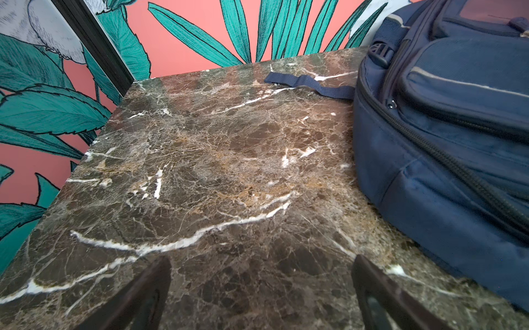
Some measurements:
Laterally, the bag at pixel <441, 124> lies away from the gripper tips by 153 millimetres to the right.
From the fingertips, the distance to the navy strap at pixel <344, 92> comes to 255 millimetres.
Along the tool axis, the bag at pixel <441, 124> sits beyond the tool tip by 86 millimetres.
